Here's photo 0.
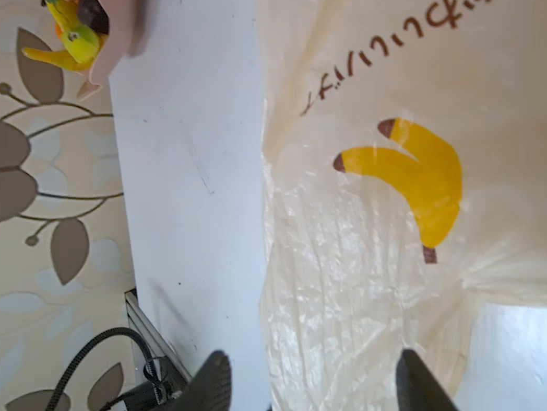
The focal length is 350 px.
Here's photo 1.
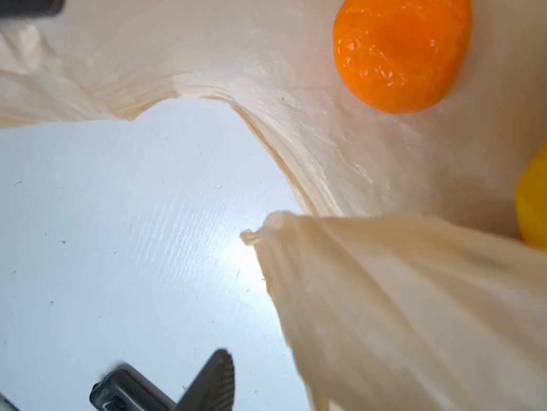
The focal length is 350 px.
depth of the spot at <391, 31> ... 0.135 meters
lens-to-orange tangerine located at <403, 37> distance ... 0.134 meters
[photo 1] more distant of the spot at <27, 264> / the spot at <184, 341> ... The spot at <27, 264>
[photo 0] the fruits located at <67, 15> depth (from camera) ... 0.396 meters
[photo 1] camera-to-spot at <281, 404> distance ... 0.216 meters
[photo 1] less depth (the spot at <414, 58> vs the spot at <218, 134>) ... The spot at <414, 58>
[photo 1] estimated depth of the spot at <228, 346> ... 0.223 meters
